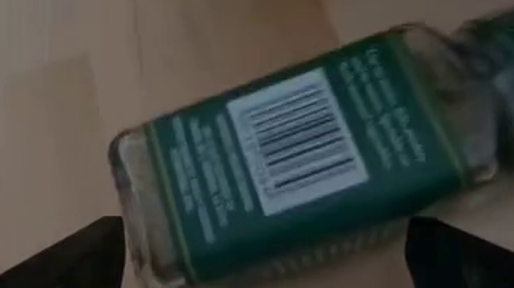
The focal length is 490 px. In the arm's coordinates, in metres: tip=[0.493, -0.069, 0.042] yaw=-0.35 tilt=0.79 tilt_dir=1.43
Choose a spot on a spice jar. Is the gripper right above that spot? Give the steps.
Spice jar: pixel (325, 158)
Spot straight below the gripper: (269, 239)
Error right in the picture: about 0.014 m
Error up in the picture: about 0.014 m
Picture right, in the arm's axes = (cos(yaw), sin(yaw)) = (cos(-0.35), sin(-0.35)) = (0.939, -0.343)
Picture up, in the arm's axes = (-sin(yaw), cos(yaw)) = (0.343, 0.939)
Move = error right * picture right + error up * picture up = 0.014 * (0.939, -0.343) + 0.014 * (0.343, 0.939) = (0.018, 0.008) m
Goal = tip + move = (0.493, -0.069) + (0.018, 0.008) = (0.511, -0.061) m
Length of the move = sqrt(0.018^2 + 0.008^2) = 0.01970 m
Lined up (within 0.02 m)? 0.01970 < 0.02, so yes
